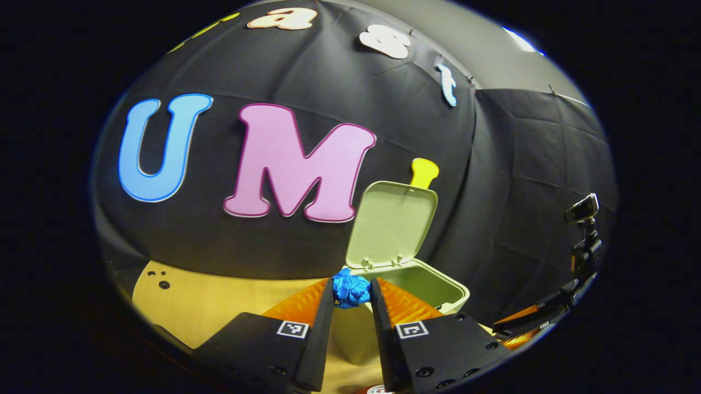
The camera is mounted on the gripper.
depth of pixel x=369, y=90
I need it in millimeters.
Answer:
406
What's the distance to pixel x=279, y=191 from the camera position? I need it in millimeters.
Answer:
399
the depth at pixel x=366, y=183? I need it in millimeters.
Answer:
505
